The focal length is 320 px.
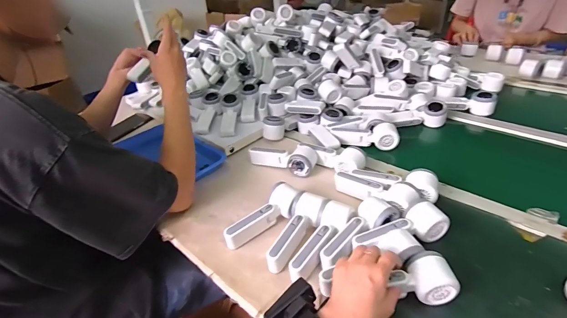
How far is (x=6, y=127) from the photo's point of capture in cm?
46.6

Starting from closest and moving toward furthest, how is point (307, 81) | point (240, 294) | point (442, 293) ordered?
point (442, 293) → point (240, 294) → point (307, 81)

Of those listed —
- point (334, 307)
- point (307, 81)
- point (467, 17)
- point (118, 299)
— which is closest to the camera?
point (334, 307)

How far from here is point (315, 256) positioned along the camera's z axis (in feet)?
1.69

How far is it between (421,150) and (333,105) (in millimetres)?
279

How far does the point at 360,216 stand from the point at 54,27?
2.414 feet

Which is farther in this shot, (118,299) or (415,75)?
(415,75)

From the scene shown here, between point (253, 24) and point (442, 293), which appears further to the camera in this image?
point (253, 24)

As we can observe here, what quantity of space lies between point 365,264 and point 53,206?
1.542 feet

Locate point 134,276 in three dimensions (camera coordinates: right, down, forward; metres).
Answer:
(-0.315, 0.248, 0.678)

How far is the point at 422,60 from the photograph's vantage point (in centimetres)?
101.4

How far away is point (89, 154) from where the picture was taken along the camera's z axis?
1.614 feet

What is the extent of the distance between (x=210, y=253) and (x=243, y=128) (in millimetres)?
400

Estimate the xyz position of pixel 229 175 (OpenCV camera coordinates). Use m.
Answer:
(-0.136, 0.040, 0.805)

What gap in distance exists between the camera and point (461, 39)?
1.44m

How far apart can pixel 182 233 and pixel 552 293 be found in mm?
607

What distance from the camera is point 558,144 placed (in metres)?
0.83

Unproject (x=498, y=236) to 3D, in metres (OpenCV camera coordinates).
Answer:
(0.375, 0.135, 0.560)

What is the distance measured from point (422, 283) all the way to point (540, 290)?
0.18m

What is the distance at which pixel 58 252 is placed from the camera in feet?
1.93

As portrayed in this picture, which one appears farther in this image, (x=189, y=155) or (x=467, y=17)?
(x=467, y=17)

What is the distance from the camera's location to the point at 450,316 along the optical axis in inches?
17.34

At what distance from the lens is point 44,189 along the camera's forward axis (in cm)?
47.4
